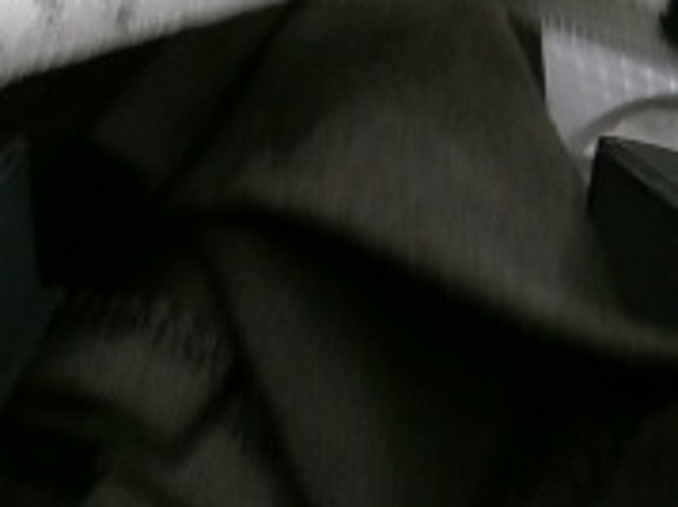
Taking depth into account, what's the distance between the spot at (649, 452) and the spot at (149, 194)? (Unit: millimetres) 64
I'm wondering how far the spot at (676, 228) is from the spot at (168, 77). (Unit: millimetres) 62
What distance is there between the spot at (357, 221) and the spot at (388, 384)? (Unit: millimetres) 18
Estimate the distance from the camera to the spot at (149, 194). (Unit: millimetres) 104
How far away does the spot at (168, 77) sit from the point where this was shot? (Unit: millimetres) 102
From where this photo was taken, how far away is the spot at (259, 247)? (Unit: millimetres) 96
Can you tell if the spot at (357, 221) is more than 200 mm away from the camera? Nope.
